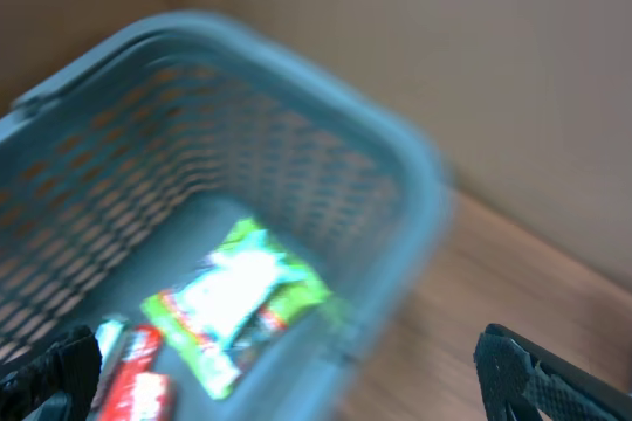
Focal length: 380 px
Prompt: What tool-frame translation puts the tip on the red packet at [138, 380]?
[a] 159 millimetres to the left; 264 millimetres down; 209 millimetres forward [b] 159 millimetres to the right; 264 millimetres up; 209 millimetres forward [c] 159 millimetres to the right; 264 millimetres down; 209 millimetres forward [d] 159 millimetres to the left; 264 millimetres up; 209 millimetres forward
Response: a

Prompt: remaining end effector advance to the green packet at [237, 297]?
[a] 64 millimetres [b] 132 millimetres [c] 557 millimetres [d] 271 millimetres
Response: d

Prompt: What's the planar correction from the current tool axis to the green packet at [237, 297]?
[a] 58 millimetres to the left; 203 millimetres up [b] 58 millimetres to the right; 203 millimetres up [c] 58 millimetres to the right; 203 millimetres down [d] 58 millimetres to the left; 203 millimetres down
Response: d

